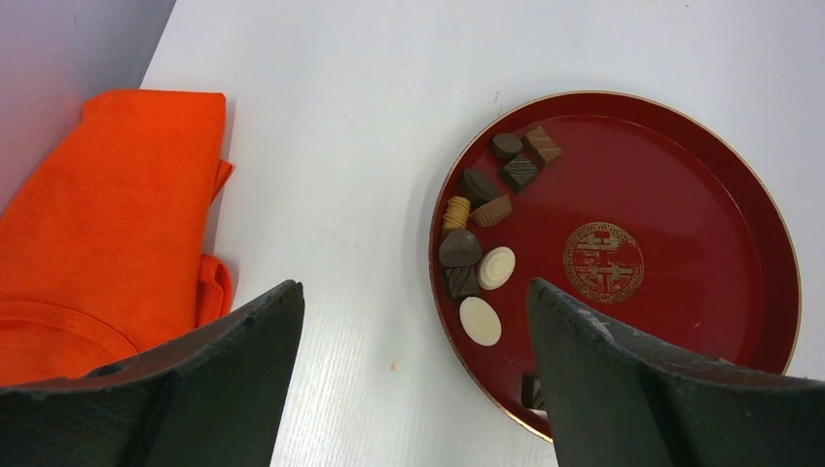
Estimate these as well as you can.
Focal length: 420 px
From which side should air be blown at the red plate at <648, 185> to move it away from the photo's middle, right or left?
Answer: left
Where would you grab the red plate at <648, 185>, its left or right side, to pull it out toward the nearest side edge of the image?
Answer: right
